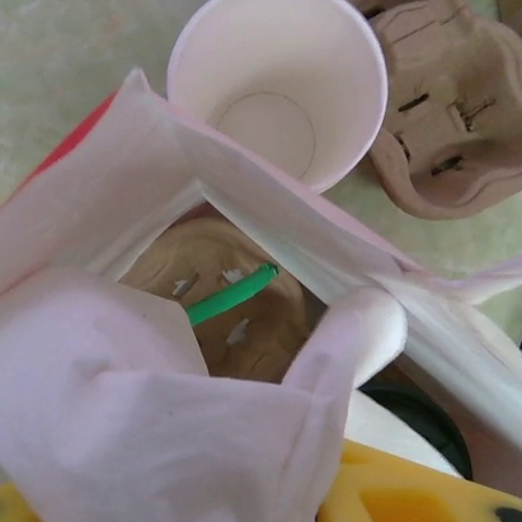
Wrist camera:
Q: If this image were rotated 180 degrees, on which side of the paper cup at [277, 62] would the brown pulp cup carrier at [471, 128] be, left or right?
A: left
Q: Suppose the picture is reflected across a vertical line. Would the brown pulp cup carrier at [471, 128] then sit to the right or left of the paper cup at [277, 62]?
A: left
